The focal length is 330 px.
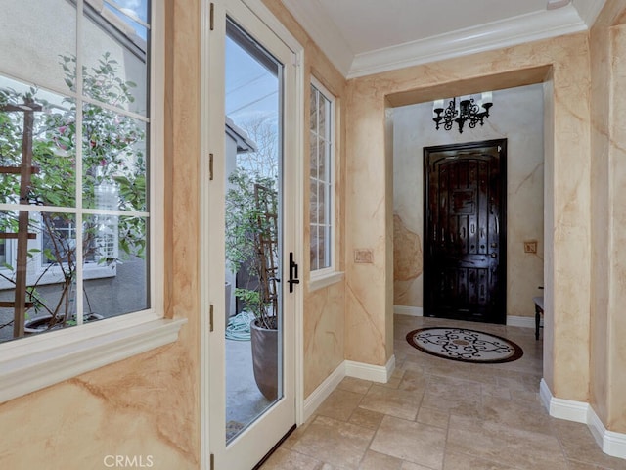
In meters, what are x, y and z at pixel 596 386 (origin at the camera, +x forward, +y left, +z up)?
(2.09, -1.82, -0.97)

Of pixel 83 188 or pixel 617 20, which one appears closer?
pixel 83 188

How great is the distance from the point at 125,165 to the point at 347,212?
202 centimetres

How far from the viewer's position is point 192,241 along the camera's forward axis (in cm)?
136

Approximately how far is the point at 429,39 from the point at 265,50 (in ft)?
4.71

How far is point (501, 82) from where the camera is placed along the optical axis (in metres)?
2.60

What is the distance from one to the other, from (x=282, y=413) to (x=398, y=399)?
102cm

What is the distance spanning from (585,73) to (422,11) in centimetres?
119

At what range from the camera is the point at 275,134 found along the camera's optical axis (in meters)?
2.03

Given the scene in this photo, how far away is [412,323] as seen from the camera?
4637 millimetres

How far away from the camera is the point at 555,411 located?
7.45ft

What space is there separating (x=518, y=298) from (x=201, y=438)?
4.53m

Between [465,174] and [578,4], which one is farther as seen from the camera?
[465,174]

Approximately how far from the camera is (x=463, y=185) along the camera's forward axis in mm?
4730

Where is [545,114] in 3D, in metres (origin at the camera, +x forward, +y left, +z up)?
(2.57, -1.84, 0.96)

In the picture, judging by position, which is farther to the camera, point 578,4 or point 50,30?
point 578,4

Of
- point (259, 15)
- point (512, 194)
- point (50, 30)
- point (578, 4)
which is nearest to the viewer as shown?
point (50, 30)

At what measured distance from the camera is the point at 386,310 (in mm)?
2879

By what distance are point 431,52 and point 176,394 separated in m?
2.88

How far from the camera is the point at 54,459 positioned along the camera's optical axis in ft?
3.03

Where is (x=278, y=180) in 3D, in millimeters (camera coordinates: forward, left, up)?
(2057, 220, 343)

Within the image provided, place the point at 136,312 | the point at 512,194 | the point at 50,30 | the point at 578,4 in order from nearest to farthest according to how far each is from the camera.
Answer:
the point at 50,30 < the point at 136,312 < the point at 578,4 < the point at 512,194

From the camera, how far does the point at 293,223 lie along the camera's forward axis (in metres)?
2.13
